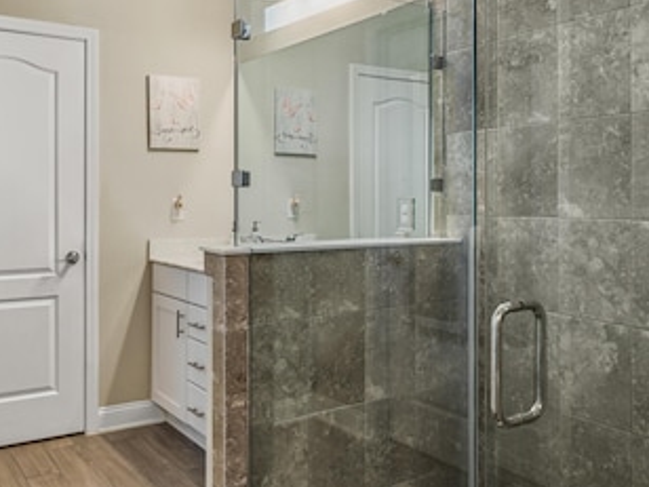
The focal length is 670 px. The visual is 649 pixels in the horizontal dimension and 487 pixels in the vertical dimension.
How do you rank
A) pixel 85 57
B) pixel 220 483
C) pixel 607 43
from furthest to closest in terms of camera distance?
pixel 85 57, pixel 220 483, pixel 607 43

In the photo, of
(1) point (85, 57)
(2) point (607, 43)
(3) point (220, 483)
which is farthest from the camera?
(1) point (85, 57)

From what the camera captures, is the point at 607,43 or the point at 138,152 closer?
the point at 607,43

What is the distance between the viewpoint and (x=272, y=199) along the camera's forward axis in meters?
2.12

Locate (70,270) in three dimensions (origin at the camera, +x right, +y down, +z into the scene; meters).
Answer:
(-1.31, 0.14, 3.35)

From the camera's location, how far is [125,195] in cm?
352

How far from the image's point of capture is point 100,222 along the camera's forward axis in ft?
11.3

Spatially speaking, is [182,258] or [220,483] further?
[182,258]

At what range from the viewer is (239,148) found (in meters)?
2.28

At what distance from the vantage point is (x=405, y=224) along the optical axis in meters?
1.97

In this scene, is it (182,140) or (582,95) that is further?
(182,140)

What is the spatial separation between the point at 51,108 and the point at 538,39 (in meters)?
2.45

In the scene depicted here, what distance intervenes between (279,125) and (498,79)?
2.26 ft

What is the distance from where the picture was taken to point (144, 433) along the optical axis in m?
3.51

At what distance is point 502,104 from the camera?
72.0 inches

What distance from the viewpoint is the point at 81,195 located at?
3.37 meters

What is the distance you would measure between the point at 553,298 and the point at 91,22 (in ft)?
8.90

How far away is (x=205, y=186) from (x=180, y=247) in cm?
39

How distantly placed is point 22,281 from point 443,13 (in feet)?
7.97

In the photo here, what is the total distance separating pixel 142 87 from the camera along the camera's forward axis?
3.54 m

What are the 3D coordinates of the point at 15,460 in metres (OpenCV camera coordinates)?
(-1.44, 1.00, 3.08)

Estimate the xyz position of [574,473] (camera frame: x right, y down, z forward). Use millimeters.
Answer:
(633, 581, 1853)

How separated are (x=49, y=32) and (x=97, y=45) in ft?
0.85
